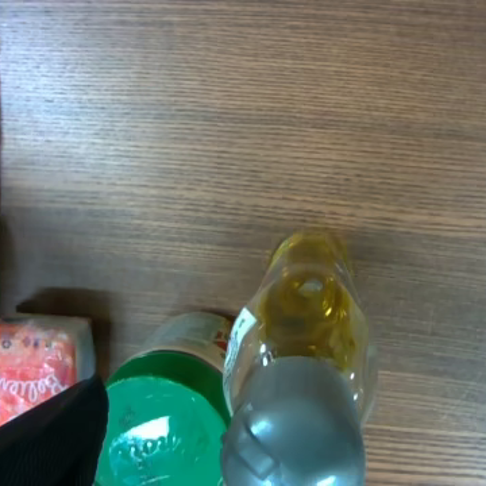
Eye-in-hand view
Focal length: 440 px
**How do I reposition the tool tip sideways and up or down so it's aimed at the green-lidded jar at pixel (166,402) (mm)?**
Left: 54 millimetres, down: 61 millimetres

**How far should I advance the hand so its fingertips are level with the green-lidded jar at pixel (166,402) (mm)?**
61 millimetres

